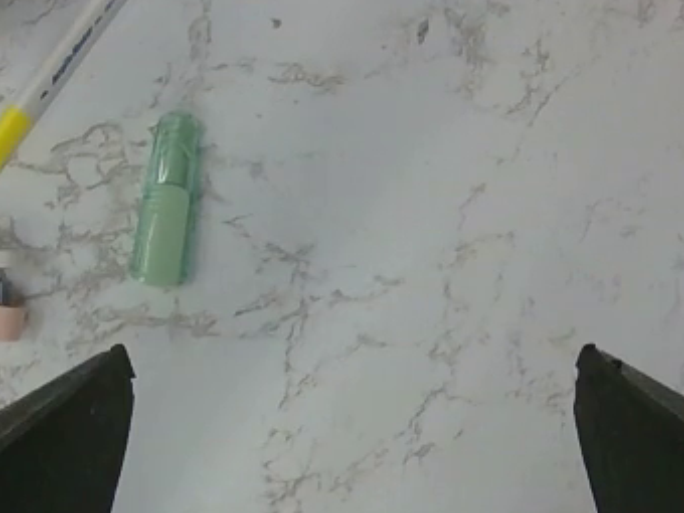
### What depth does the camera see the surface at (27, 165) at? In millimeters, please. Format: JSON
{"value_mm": 377}

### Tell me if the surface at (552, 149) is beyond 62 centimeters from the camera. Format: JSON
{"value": false}

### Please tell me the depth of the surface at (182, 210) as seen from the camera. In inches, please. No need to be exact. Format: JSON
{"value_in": 15}

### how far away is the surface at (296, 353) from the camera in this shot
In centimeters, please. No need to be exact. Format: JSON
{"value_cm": 41}

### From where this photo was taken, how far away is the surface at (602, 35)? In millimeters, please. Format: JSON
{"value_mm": 458}

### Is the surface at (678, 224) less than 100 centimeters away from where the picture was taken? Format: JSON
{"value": true}

